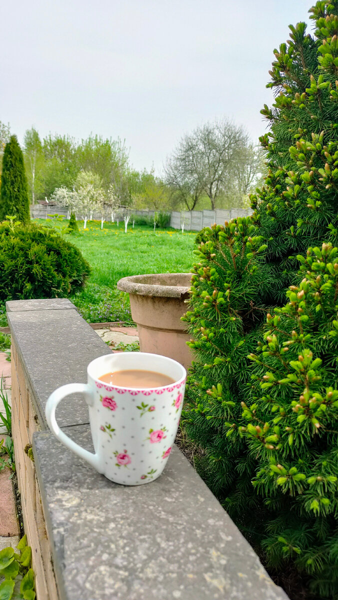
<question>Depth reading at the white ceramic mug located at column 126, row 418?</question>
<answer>about 0.410 m</answer>
